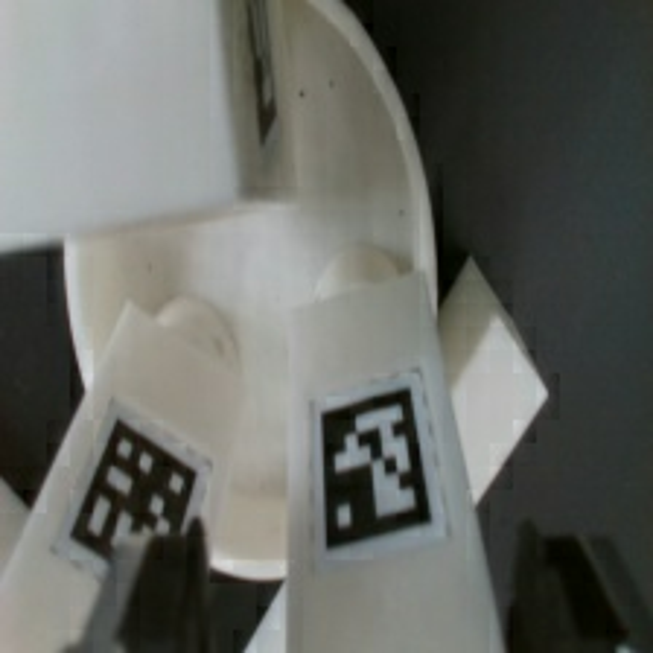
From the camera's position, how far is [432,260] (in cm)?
12.4

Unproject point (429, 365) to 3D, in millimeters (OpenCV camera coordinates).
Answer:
(22, 6, 102)

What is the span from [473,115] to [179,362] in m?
0.095

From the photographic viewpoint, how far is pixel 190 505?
0.352 feet

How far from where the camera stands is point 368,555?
0.276 feet

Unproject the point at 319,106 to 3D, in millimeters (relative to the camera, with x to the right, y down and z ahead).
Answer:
(-4, -35, 134)

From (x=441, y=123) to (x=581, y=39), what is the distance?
0.042 metres

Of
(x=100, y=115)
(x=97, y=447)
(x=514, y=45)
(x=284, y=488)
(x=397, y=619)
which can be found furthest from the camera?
(x=284, y=488)

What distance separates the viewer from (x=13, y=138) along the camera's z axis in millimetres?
57

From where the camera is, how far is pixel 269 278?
147mm

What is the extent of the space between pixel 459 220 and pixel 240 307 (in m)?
0.072

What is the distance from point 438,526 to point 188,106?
0.059 meters

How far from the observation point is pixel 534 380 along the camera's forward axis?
126 mm

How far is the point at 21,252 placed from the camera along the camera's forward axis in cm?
15.5

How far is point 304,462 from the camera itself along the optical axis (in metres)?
0.096

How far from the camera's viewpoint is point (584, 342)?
15.5cm

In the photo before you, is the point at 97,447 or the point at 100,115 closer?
the point at 100,115

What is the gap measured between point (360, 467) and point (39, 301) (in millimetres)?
126

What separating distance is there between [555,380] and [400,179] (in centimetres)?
7.3

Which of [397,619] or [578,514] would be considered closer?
[397,619]

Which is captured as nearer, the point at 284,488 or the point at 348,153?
the point at 348,153

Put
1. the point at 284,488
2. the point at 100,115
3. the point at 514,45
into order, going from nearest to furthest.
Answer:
the point at 100,115
the point at 514,45
the point at 284,488

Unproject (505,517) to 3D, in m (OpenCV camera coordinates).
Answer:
(0.065, 0.041, 0.171)
